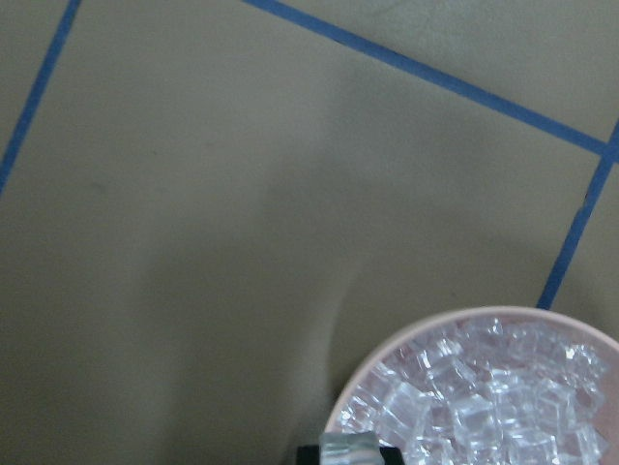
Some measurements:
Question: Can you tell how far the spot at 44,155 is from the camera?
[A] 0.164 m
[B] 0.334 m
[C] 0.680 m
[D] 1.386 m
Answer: [B]

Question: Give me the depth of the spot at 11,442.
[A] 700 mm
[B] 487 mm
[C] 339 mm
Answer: [C]

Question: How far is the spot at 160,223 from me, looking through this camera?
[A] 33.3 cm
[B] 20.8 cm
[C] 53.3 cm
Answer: [A]

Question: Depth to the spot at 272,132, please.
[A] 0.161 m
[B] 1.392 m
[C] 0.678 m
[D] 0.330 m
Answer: [D]

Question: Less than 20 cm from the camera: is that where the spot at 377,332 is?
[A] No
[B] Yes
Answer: [A]

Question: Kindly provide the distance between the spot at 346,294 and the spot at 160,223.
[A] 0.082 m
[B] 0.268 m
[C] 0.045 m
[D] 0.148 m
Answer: [D]

